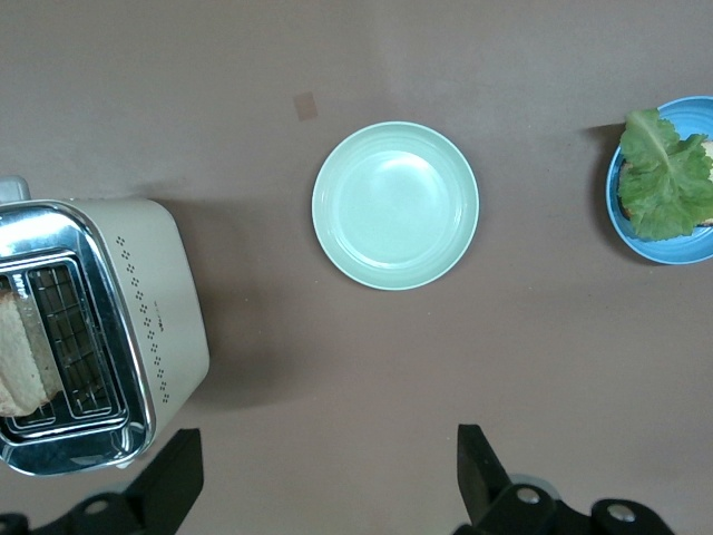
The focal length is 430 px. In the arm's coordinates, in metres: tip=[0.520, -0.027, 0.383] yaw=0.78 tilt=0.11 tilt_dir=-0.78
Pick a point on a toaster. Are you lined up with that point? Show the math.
Toaster: at (167, 300)
Spot straight below the gripper: (351, 263)
Gap right in the image: about -0.193 m
Gap up in the image: about -0.020 m
Image right, in the arm's axes = (cos(yaw), sin(yaw)) = (cos(0.78), sin(0.78)) = (0.711, 0.703)
Image up, in the arm's axes = (-sin(yaw), cos(yaw)) = (-0.703, 0.711)
Move = gap right * image right + gap up * image up = -0.193 * (0.711, 0.703) + (-0.020) * (-0.703, 0.711) = (-0.123, -0.150) m
Goal = tip + move = (0.520, -0.027) + (-0.123, -0.150) = (0.397, -0.177) m
Length of the move = sqrt((-0.123)^2 + (-0.150)^2) = 0.194 m
Lined up (within 0.02 m)? 0.194 >= 0.02, so no
